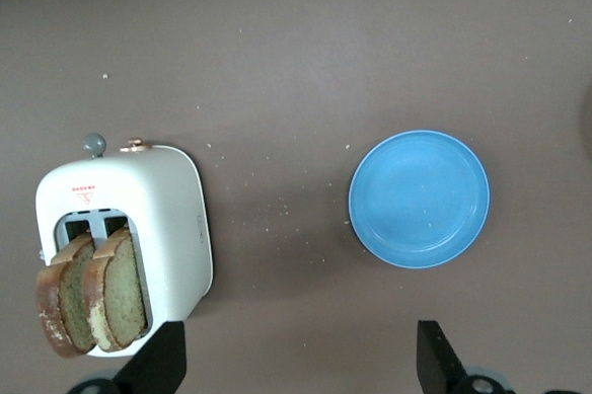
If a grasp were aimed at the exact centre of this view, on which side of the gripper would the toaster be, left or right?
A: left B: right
A
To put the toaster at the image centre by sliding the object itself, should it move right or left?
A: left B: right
B
